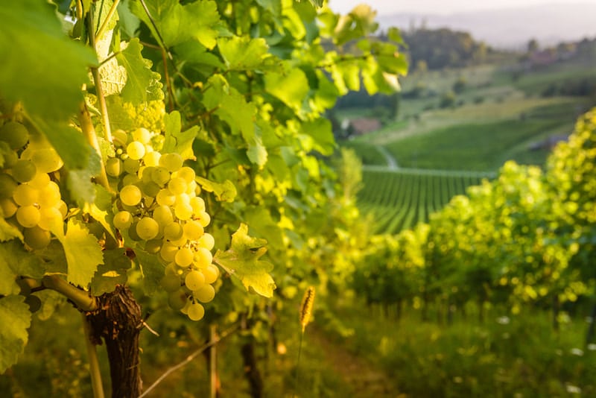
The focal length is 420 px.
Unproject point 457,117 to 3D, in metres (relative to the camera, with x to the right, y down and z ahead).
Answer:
(16.91, -8.63, 43.94)

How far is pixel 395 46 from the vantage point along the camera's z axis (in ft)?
3.63

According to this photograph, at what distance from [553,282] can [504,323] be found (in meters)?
1.34

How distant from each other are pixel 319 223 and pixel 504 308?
643 cm

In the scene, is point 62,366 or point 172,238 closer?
point 172,238

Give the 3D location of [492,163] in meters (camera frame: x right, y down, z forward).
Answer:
(16.87, -3.08, 36.09)

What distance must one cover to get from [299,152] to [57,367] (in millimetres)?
2074

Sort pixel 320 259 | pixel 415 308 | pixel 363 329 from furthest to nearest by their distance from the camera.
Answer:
pixel 415 308, pixel 363 329, pixel 320 259

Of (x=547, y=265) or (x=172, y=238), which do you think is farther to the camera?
(x=547, y=265)

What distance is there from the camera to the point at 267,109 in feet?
4.80

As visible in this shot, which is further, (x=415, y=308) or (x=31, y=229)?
(x=415, y=308)

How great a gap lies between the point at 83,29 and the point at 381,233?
91.0 feet

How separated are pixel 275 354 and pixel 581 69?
50178mm

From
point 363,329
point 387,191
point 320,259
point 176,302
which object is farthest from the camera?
point 387,191

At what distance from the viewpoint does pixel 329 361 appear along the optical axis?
15.1 ft

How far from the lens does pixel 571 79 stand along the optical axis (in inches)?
1623

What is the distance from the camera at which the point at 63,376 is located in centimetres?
233

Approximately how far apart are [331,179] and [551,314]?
6017 millimetres

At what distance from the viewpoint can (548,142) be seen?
35.4 m

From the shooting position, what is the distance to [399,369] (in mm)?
4492

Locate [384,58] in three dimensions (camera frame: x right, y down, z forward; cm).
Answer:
(22, -36, 106)

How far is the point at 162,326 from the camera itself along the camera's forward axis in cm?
206

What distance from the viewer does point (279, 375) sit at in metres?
3.01
